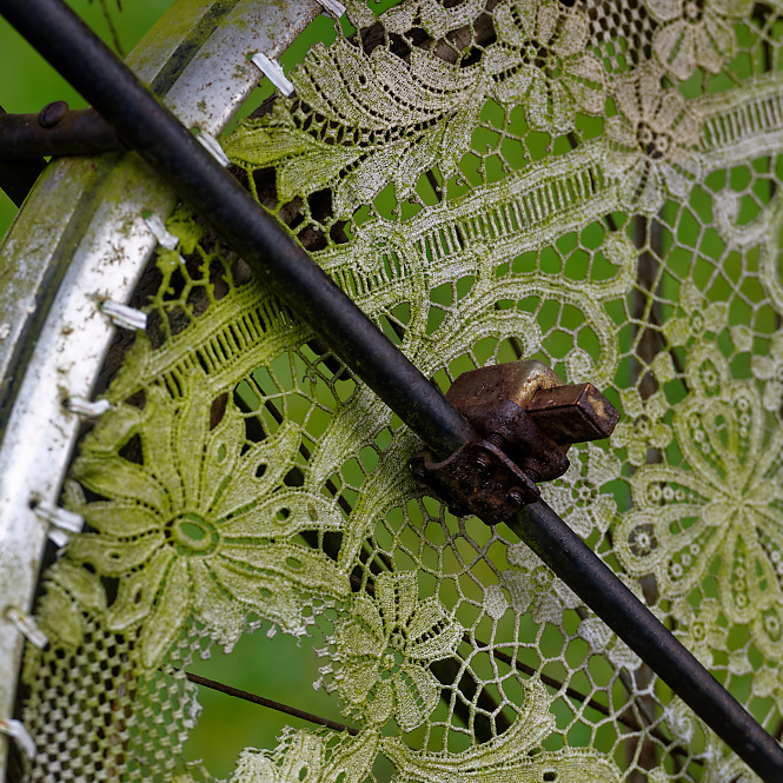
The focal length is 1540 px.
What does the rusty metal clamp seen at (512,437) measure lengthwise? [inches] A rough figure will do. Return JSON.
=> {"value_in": 2}
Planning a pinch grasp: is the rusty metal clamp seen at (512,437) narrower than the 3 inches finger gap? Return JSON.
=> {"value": true}
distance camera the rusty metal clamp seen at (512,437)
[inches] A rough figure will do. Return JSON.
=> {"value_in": 16}
